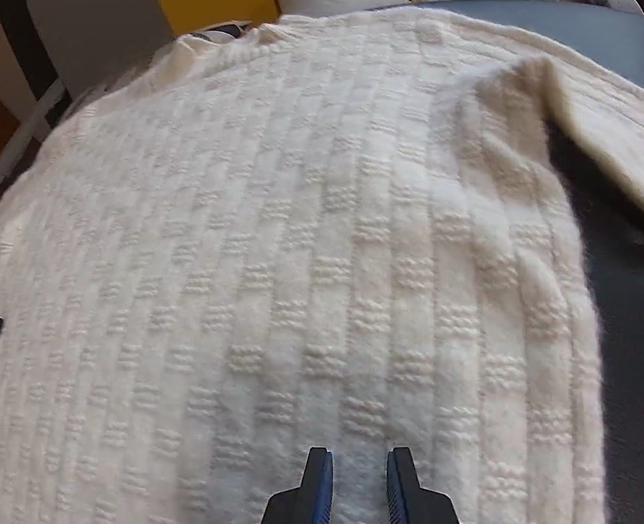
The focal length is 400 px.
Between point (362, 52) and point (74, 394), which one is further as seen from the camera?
point (362, 52)

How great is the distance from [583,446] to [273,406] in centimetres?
10.9

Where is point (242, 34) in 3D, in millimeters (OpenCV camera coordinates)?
(-187, -526, 791)

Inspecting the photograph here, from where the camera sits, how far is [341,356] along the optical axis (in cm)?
13.9

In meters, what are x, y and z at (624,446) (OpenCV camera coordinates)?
(0.103, 0.057, 0.096)

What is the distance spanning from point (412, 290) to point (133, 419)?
0.13 meters

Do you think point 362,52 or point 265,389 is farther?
point 362,52

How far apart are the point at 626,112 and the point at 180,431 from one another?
29.8cm

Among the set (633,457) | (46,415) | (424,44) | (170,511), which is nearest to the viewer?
(633,457)

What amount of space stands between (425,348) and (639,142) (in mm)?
178

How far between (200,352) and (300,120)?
15.2cm

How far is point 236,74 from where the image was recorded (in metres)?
0.31

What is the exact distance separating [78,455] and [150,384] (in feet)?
0.19

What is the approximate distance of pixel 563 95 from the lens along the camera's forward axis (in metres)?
0.16

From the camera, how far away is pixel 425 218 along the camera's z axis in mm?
162

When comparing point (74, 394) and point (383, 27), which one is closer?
point (74, 394)

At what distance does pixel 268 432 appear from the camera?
0.13 m

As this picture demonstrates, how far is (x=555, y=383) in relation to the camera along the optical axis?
110 millimetres

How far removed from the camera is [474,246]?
0.15 m

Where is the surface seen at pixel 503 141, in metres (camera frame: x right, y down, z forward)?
(0.085, -0.063, 0.174)

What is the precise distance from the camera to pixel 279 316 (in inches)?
6.22

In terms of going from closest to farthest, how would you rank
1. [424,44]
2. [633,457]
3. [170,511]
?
[633,457]
[170,511]
[424,44]

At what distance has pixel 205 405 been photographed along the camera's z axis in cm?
14.7
